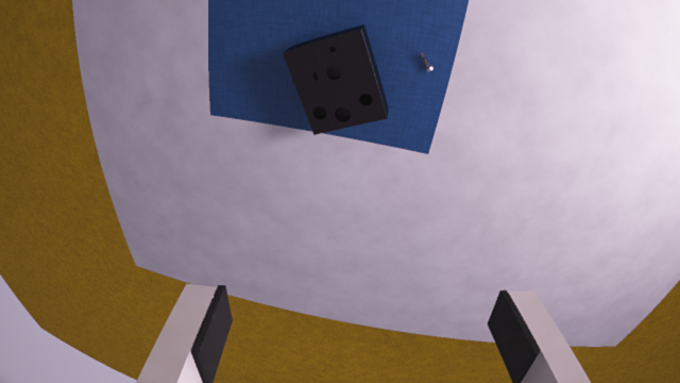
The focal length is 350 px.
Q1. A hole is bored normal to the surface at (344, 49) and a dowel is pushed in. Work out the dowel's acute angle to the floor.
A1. 90 deg

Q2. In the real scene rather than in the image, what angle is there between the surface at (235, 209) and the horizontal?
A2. 0 deg

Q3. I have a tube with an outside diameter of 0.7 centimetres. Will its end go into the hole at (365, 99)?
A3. yep

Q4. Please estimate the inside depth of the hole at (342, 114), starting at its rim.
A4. 1.4 centimetres

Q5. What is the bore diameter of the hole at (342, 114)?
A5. 1.9 centimetres

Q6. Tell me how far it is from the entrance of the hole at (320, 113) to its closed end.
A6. 1.4 centimetres

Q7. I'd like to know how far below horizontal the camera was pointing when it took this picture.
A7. 54 deg

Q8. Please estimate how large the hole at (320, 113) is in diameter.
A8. 1.7 centimetres

